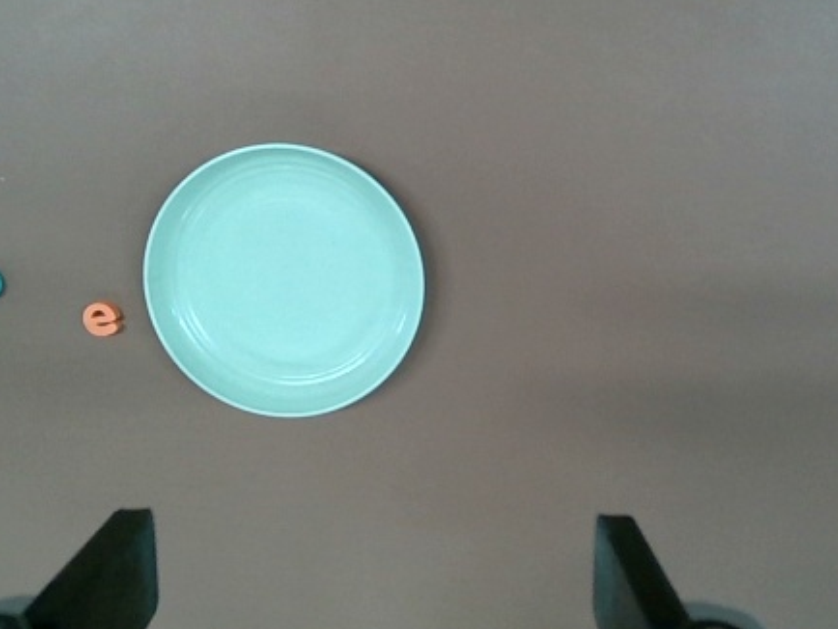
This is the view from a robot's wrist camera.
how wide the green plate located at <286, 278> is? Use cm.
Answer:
19.9 cm
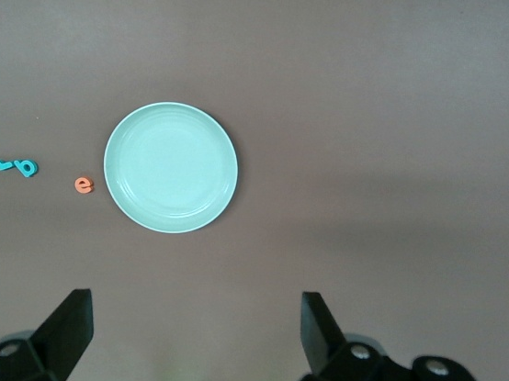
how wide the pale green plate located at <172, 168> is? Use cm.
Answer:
19.9 cm
